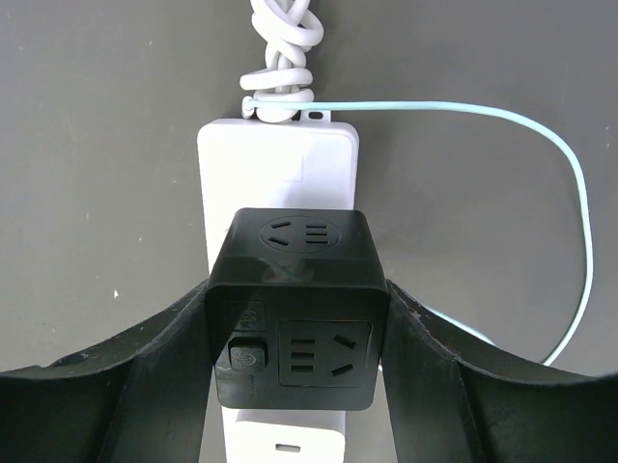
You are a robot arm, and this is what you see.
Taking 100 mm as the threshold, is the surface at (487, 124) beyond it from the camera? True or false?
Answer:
True
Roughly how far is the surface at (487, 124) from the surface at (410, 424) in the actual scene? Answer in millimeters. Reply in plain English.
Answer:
It comes to 156 mm.
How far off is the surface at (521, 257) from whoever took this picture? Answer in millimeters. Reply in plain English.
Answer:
That's 220 mm.
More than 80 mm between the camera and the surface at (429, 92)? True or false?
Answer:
True
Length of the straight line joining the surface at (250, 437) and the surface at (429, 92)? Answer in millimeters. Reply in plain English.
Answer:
It's about 192 mm.
